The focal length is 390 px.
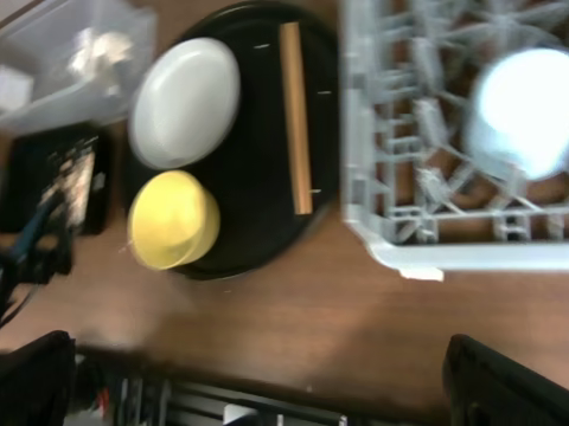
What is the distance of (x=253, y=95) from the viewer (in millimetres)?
489

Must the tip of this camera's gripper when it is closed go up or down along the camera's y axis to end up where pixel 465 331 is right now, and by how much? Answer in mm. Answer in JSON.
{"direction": "down", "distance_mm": 68}

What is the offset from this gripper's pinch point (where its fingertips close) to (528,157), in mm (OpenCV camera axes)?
(174, -72, 180)

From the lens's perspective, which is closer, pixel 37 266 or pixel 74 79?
pixel 37 266

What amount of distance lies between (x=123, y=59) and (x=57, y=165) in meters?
0.246

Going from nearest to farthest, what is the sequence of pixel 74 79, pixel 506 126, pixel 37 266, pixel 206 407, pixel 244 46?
pixel 506 126 < pixel 37 266 < pixel 206 407 < pixel 244 46 < pixel 74 79

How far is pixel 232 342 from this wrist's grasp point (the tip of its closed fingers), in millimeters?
370

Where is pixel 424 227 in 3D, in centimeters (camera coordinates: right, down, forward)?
(12.4, 1.3, 35.2)

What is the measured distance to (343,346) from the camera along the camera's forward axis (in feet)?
1.263

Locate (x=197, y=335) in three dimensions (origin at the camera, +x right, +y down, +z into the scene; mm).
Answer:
(-108, 151, 467)

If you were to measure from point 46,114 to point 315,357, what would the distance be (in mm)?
546

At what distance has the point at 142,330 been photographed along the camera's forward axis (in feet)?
1.674

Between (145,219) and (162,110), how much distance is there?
0.178 m

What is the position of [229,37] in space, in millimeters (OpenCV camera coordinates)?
(-77, -244, 526)

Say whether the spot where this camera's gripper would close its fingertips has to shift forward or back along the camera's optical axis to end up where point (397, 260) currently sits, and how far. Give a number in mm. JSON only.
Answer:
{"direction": "forward", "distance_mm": 250}

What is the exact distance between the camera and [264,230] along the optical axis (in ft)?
1.458

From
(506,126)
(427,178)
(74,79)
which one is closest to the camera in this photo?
(506,126)

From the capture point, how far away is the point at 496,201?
0.338 metres

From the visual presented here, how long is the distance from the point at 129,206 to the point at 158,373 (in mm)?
237

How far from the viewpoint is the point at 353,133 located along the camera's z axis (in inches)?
12.21

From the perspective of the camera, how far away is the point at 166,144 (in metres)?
0.546

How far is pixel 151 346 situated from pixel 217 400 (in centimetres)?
12.9

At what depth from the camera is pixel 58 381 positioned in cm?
8.4

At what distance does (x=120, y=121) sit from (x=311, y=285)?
420 mm

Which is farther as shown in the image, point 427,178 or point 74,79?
point 74,79

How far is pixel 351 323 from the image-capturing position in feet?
1.263

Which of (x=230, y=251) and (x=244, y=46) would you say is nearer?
(x=230, y=251)
